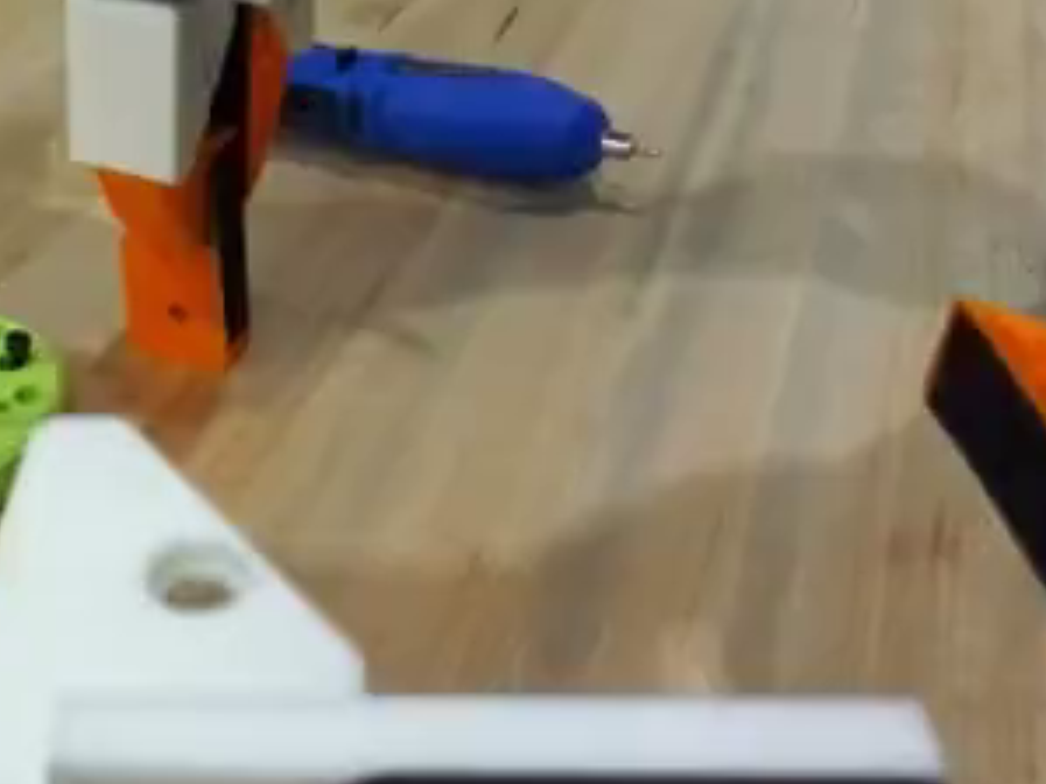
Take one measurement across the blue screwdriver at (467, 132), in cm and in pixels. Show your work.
Real span ~ 4.4 cm
Endpoints: (462, 173), (476, 69)
Span in pixels = sqrt((476 - 462)**2 + (173 - 69)**2) = 105 px
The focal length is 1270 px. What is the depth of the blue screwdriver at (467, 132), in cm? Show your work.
Distance = focal length * real span / span in pixels = 1270 * 4.4 / 105 = 53.2 cm
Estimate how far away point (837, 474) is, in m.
0.405
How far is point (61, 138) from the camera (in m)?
0.581
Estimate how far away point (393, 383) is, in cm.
43.9
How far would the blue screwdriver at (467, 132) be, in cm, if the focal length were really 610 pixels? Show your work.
Distance = focal length * real span / span in pixels = 610 * 4.4 / 105 = 25.6 cm
